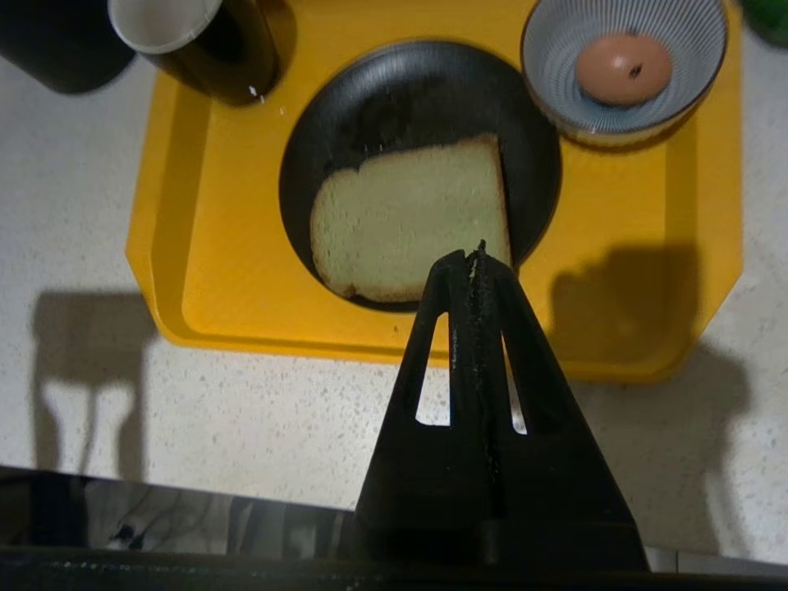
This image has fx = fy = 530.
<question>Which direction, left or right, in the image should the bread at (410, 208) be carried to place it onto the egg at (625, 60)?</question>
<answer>right</answer>
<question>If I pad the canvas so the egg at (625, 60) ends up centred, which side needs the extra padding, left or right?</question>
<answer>right</answer>
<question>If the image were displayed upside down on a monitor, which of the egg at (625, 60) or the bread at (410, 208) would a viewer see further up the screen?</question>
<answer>the bread</answer>
